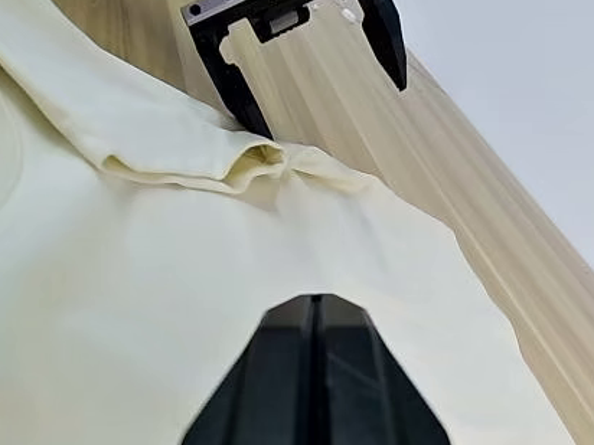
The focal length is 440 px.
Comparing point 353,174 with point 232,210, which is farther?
point 353,174

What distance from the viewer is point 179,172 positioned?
0.783 feet

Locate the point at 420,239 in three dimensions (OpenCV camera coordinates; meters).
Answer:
(0.104, 0.015, 0.377)

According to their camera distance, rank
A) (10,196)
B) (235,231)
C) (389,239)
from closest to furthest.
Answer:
(10,196) < (235,231) < (389,239)

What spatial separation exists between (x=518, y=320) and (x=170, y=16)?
41.5 centimetres

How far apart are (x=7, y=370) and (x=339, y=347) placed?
12.2 centimetres

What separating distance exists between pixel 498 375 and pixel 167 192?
0.258 metres

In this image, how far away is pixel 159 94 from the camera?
27.3 centimetres

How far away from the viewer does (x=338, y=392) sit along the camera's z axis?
62mm

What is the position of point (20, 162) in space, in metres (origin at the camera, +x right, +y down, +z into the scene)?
(-0.121, -0.026, 0.191)

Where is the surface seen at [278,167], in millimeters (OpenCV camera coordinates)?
(-12, -36, 300)

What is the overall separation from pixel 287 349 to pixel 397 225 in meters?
0.309

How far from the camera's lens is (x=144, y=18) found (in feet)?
1.216

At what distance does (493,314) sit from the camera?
1.213ft

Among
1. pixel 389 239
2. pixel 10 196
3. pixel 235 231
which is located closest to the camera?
pixel 10 196

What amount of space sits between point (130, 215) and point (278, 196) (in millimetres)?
113

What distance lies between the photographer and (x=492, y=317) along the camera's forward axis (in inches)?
14.41

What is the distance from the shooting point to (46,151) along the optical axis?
0.204 metres

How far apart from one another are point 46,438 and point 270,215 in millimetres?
177

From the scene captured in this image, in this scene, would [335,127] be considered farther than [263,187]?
Yes

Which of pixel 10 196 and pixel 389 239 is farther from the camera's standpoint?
pixel 389 239

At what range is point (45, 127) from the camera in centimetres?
21.4

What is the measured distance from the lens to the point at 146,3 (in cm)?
39.4
